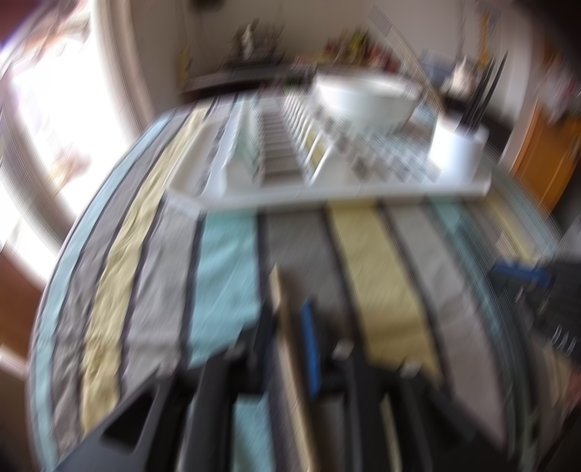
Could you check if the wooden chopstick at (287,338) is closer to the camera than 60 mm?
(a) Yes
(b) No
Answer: b
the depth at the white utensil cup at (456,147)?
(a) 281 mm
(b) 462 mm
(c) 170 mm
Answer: c
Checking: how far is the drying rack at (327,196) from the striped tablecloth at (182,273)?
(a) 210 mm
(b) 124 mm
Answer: b
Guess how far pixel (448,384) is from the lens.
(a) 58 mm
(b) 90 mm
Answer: b
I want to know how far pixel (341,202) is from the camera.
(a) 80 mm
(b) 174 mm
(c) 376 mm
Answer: b
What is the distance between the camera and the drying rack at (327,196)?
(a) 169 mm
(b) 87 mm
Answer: a
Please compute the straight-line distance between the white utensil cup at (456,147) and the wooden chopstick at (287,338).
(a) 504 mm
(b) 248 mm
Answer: b
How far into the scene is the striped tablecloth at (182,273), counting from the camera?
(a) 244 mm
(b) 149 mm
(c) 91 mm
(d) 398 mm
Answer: b
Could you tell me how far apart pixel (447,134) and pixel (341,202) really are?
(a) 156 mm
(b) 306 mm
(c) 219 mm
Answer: a
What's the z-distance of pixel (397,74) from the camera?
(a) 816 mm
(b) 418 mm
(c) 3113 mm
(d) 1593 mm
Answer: a
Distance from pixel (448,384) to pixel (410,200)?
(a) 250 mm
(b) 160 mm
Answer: b
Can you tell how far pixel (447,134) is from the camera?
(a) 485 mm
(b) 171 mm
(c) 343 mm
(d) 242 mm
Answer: b
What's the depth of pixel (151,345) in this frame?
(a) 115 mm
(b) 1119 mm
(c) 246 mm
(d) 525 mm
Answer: a
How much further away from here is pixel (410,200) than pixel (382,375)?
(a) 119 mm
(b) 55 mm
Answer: a
